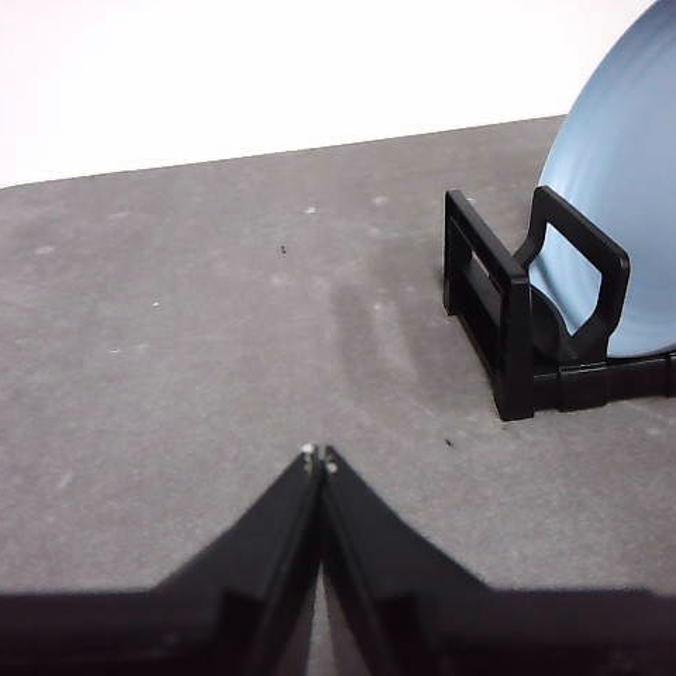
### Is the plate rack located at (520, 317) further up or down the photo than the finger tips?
up

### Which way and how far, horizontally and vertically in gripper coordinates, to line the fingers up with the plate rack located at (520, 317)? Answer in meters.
right 0.091, down 0.021

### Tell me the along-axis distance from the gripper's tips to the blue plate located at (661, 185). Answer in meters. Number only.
0.240

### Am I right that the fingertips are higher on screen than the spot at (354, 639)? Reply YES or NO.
YES

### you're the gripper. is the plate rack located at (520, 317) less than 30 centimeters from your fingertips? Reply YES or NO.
YES

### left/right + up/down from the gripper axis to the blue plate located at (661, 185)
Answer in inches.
right 7.3, up 1.1

